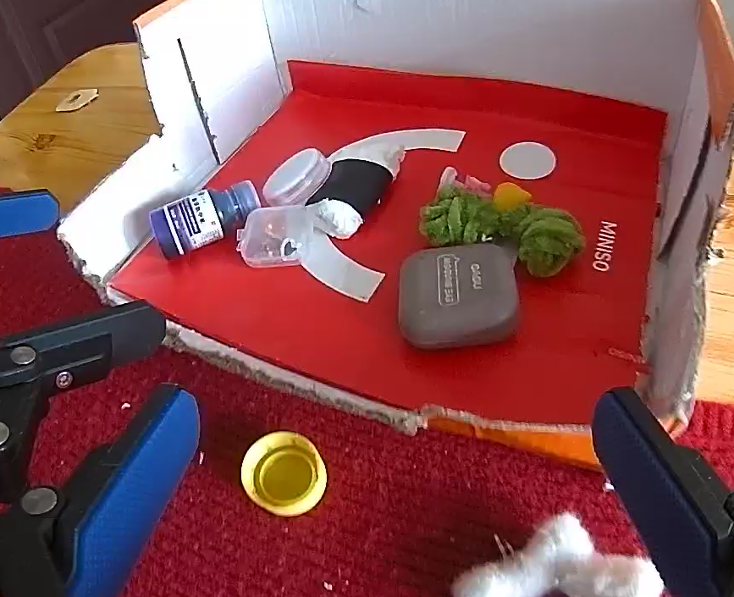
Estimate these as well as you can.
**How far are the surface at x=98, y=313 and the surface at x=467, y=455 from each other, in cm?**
13.6 cm

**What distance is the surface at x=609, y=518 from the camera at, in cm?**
16.1 cm

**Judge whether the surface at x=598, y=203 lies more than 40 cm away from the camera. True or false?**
False

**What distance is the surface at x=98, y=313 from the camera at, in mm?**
134 mm

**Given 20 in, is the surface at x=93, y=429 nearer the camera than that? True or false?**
True

